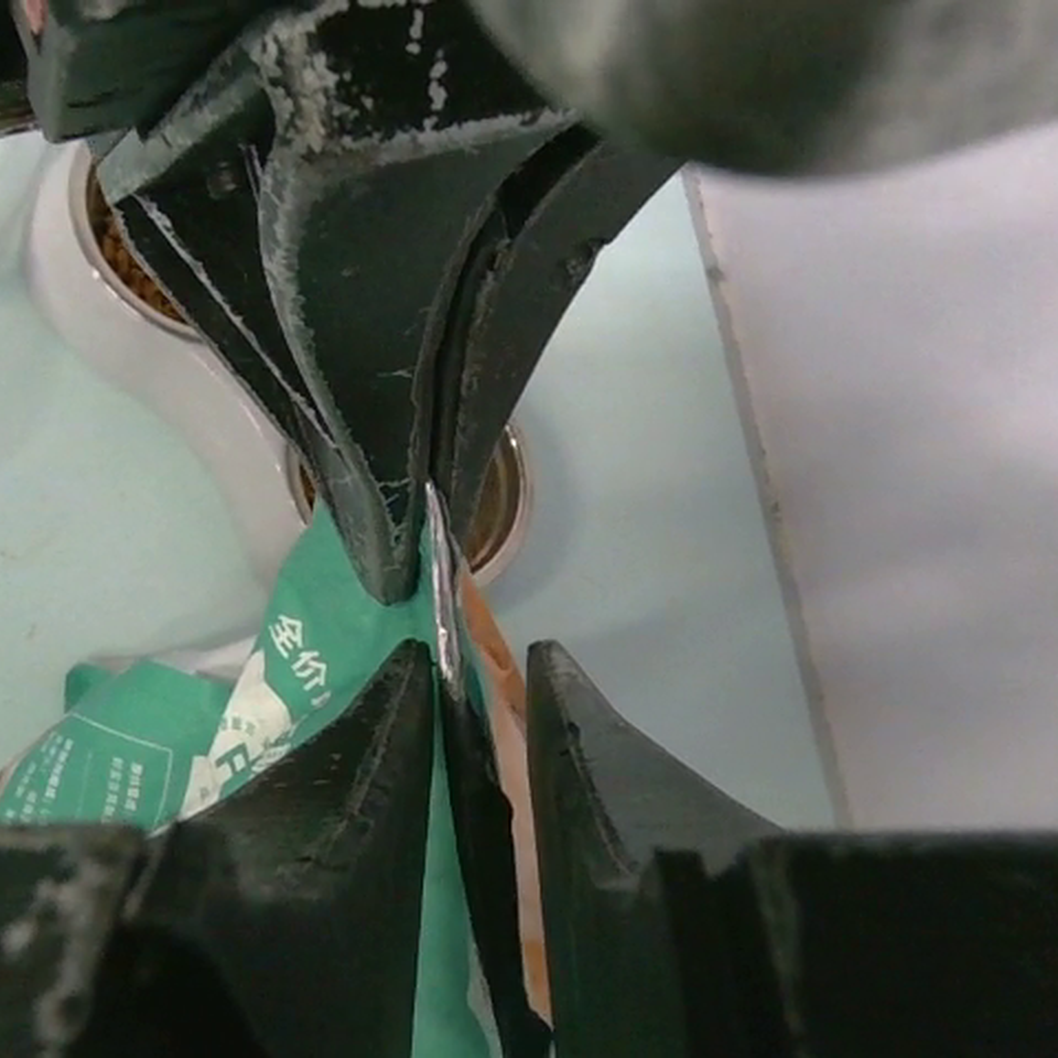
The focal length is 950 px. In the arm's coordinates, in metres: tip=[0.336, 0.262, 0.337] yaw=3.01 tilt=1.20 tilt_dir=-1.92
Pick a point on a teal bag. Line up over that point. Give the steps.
Teal bag: at (164, 739)
Spot straight below the gripper: (135, 735)
Gap right in the picture ≈ -0.024 m, after correcting for the viewing angle (in raw pixels, the point is right of the landing spot)
Gap up in the picture ≈ -0.010 m
Picture right, in the arm's axes = (cos(yaw), sin(yaw)) = (cos(3.01), sin(3.01)) = (-0.991, 0.131)
Picture up, in the arm's axes = (-sin(yaw), cos(yaw)) = (-0.131, -0.991)
Move = gap right · picture right + gap up · picture up = -0.024 · (-0.991, 0.131) + (-0.010) · (-0.131, -0.991) = (0.025, 0.007) m
New position = tip + move = (0.336, 0.262) + (0.025, 0.007) = (0.361, 0.269) m
Distance to move = √(0.025² + 0.007²) = 0.026 m
Already lined up (within 0.02 m)? 0.026 ≥ 0.02, so no
